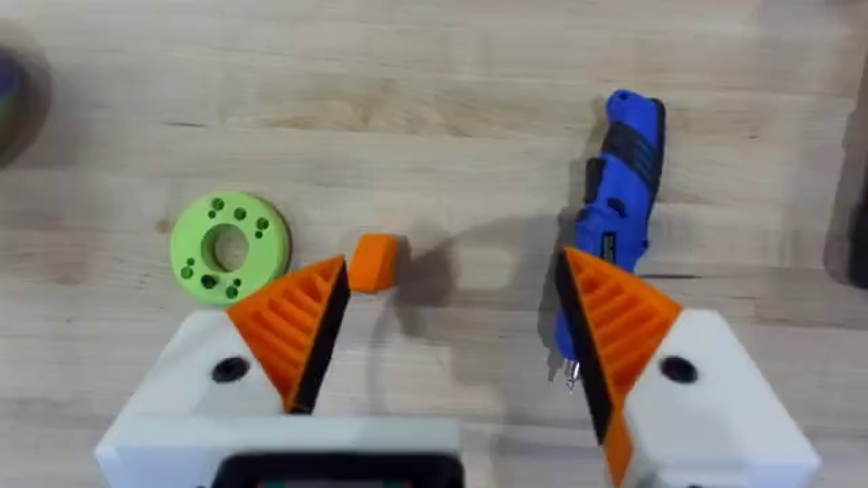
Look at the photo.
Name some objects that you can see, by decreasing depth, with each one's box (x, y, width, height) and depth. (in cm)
- green plastic ring: [170, 192, 120, 114]; 38.8 cm
- blue electric screwdriver: [555, 89, 111, 301]; 35.9 cm
- orange cube: [349, 233, 50, 60]; 31.9 cm

